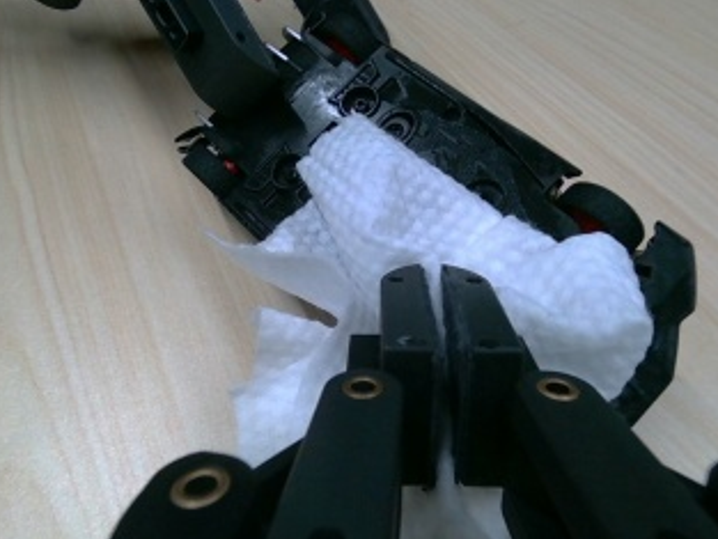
Depth of the table at [33, 280] from the viewer? Answer: 5.9in
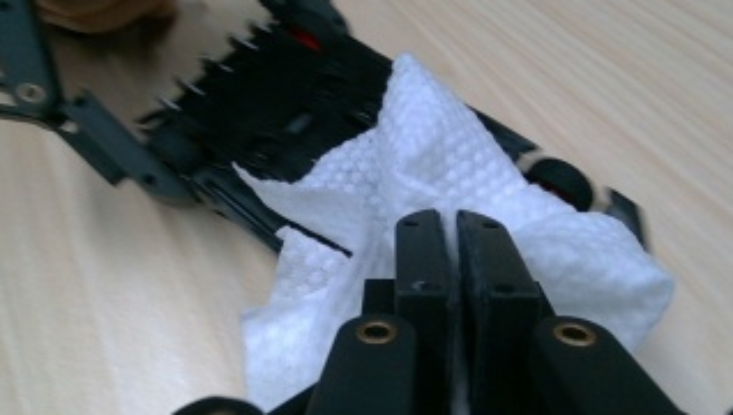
Depth of the white wipe at [427, 204] from the viewer? Answer: 4.1in
